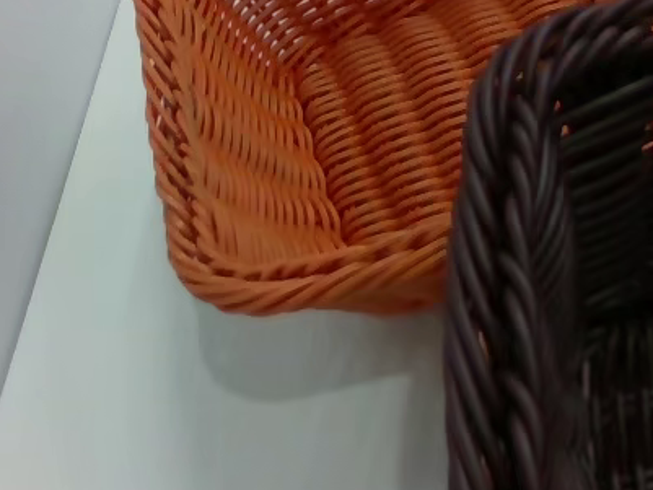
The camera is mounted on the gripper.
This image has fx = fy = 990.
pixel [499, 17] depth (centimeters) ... 40
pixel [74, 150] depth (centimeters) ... 48
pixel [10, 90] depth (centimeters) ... 43
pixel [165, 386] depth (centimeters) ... 39
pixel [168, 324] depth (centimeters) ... 41
